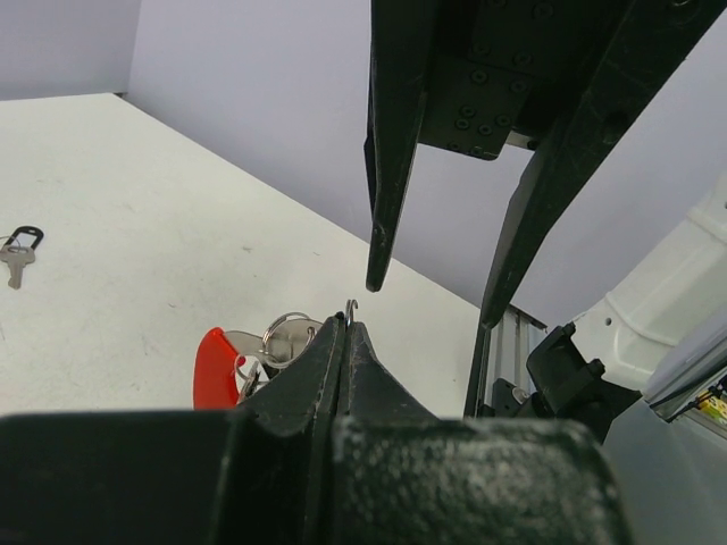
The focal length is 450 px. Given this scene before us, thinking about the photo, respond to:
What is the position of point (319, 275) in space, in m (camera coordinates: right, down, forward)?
(-0.053, -0.003, 0.579)

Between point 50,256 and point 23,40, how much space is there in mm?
371

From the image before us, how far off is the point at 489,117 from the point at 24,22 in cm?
68.7

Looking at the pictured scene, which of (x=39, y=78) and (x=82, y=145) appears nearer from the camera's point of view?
(x=82, y=145)

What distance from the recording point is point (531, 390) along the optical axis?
23.21 inches

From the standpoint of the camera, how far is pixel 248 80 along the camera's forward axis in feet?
2.341

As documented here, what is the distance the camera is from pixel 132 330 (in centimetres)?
38.8

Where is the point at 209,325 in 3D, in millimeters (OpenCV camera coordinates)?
(-147, 46, 432)

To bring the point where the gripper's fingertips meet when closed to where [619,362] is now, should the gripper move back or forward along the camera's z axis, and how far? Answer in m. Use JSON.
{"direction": "forward", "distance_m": 0.213}

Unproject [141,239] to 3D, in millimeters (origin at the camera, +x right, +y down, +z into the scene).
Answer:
(-240, -42, 486)

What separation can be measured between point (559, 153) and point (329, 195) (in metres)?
0.631

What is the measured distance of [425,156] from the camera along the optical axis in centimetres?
67.8

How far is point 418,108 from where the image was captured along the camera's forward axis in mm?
143

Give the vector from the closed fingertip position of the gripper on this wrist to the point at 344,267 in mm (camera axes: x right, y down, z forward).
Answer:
(-18, -31, 471)

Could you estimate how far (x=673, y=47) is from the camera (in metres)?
0.120

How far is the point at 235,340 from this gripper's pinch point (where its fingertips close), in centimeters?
5.9

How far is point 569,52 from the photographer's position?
0.140 metres

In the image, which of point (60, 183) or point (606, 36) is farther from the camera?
point (60, 183)

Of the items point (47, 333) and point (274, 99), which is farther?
point (274, 99)

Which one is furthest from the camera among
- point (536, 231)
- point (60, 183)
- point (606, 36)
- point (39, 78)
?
point (39, 78)

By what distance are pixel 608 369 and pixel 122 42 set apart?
0.832 m

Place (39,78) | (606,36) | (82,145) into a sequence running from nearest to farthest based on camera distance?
1. (606,36)
2. (82,145)
3. (39,78)

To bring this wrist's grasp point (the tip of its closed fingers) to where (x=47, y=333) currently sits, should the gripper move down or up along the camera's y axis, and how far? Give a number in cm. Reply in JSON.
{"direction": "down", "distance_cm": 2.7}

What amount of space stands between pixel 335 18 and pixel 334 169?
8.57 inches

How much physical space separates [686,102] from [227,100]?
2.168ft

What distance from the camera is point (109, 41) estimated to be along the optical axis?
701 millimetres

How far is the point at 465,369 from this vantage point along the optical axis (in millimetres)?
557
